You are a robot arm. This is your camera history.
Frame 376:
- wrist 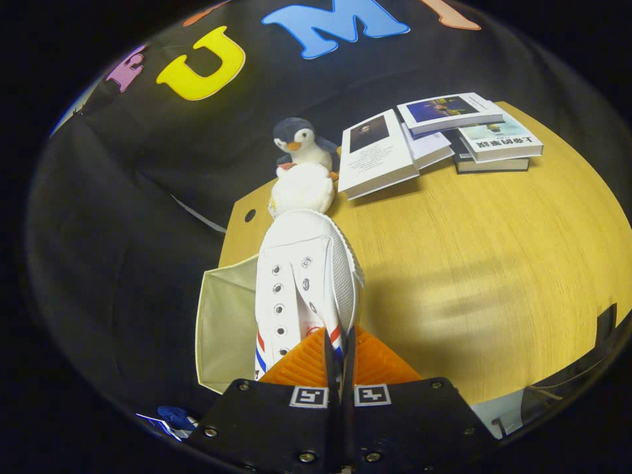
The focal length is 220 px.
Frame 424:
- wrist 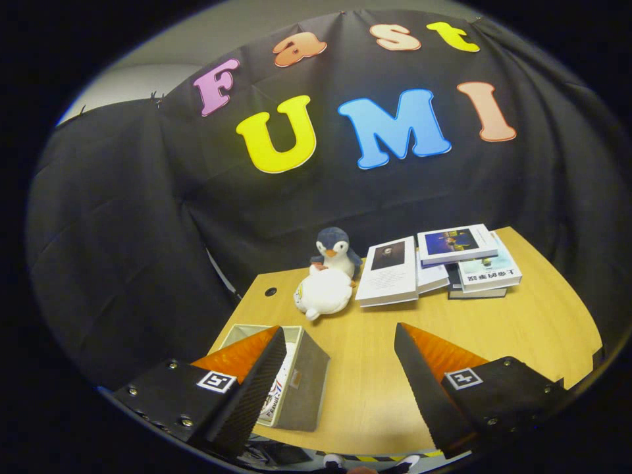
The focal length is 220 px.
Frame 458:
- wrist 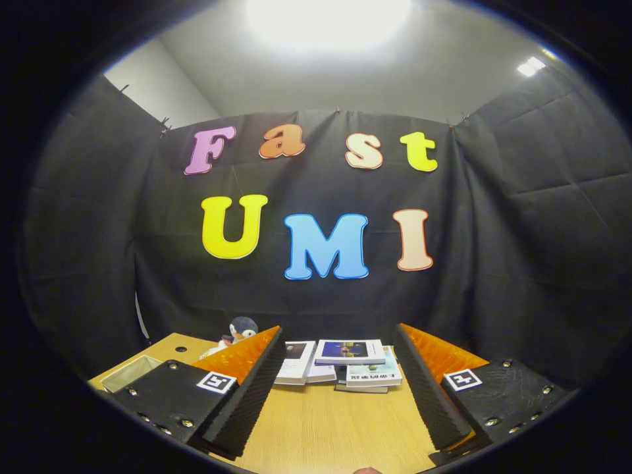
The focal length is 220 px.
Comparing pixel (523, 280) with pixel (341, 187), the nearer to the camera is pixel (523, 280).
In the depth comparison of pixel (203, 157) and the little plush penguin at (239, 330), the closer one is the little plush penguin at (239, 330).
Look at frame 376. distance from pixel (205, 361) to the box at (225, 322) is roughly 10.8cm
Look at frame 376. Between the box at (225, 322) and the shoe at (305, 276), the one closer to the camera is the shoe.
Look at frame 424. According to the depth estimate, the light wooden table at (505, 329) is 30.8cm from the camera.
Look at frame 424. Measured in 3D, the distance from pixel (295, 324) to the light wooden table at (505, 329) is 59.7cm.
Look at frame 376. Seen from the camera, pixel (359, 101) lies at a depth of 54.6cm.
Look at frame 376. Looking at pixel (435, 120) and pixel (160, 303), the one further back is pixel (160, 303).
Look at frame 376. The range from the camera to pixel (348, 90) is 51.5cm.
